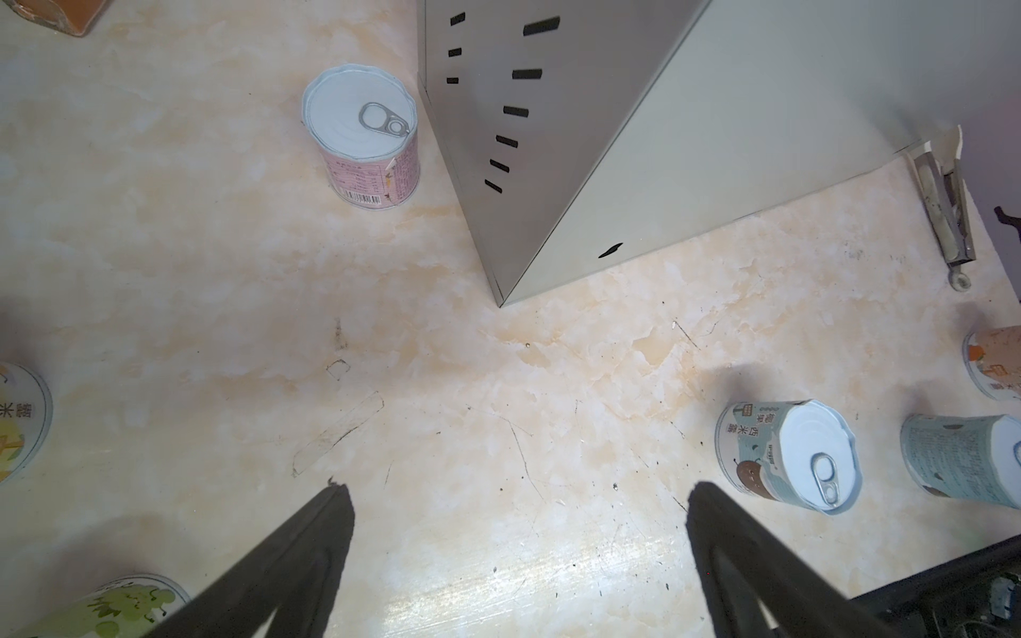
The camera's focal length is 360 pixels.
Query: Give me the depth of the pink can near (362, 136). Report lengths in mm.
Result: 243 millimetres
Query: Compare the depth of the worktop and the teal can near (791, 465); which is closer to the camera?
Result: the teal can
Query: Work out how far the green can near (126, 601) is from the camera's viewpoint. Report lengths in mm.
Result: 186 millimetres
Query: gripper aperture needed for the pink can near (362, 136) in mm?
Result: 69 millimetres
